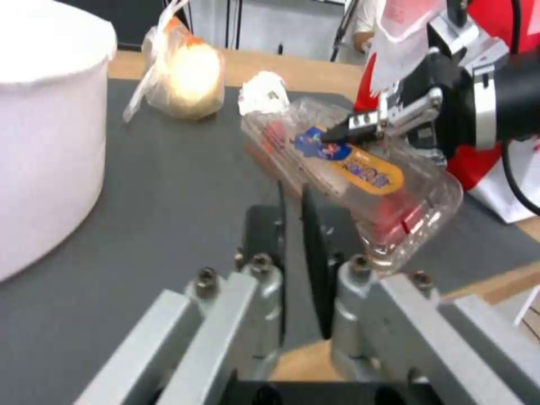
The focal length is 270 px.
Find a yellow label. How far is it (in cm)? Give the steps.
Position in the image: (366, 170)
Opposite edges: (343, 159), (399, 188)
Apparent size = √((399 - 343)² + (188 - 159)²) = 63 px
Physical size ≈ 5.5 cm
Depth = focal length · physical size / apparent size = 270 · 5.5 / 63 = 23.6 cm
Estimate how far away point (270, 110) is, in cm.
40.8
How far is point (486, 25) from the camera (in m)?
0.281
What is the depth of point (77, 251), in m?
0.183
